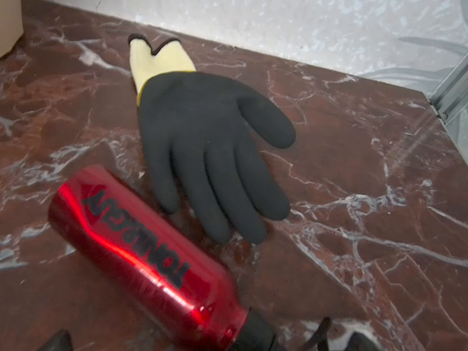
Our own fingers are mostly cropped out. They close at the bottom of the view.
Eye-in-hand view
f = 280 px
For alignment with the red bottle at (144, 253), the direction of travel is left.
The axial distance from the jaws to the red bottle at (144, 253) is 52 mm.
